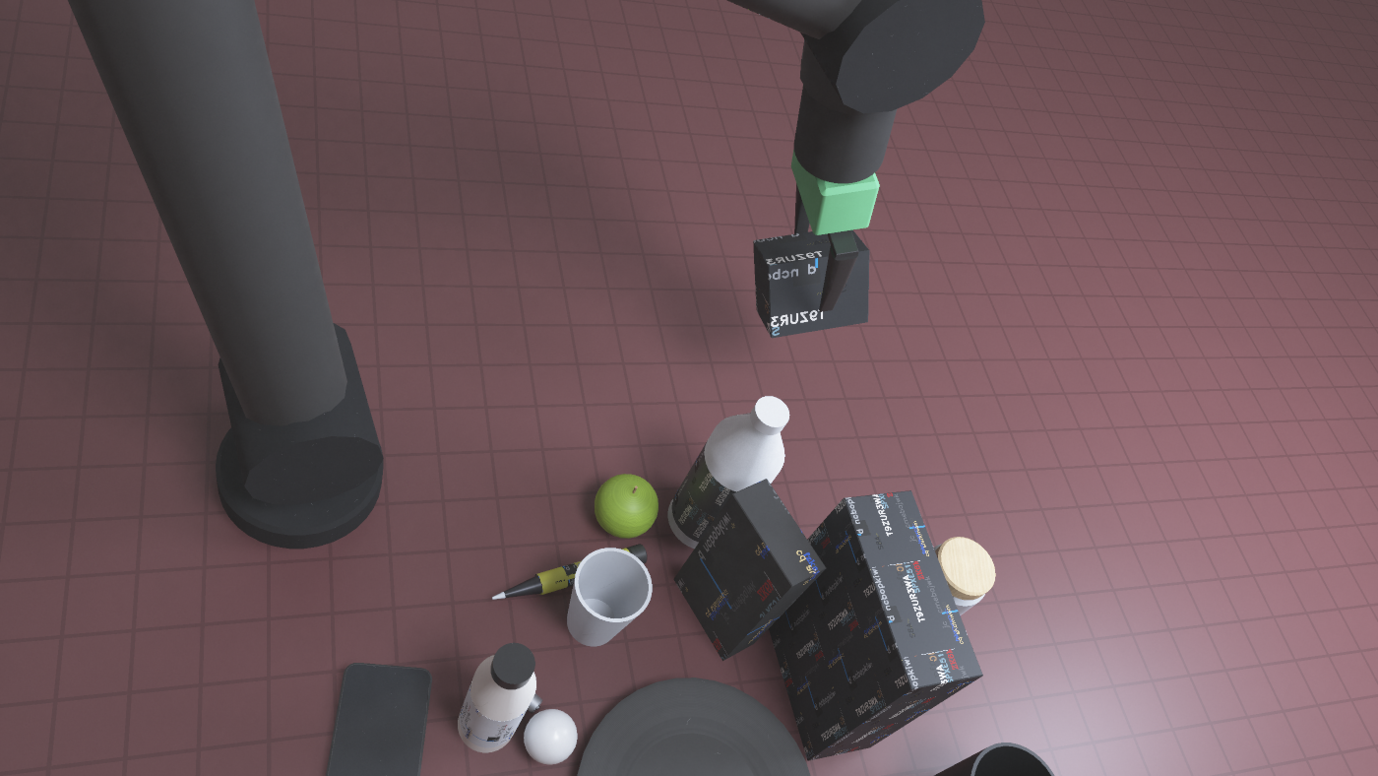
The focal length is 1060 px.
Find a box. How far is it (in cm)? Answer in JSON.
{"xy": [747, 569], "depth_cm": 86.7}
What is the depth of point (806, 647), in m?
0.917
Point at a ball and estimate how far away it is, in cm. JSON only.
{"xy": [550, 737], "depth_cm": 83.6}
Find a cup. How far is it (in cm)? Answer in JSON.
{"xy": [607, 595], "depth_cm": 94.2}
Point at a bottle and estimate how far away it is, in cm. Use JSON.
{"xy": [498, 698], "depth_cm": 76.2}
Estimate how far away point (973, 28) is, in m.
0.675
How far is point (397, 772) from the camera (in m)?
0.821
